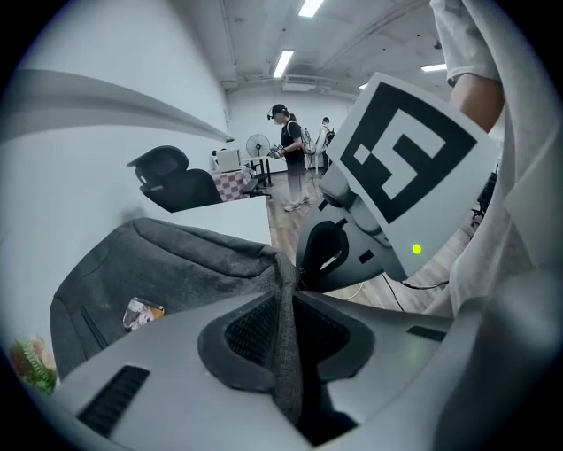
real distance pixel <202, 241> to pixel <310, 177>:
400 cm
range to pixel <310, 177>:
377 cm
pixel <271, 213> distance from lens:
207 cm
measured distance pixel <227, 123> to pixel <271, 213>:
317 cm
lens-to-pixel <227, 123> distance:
306 cm
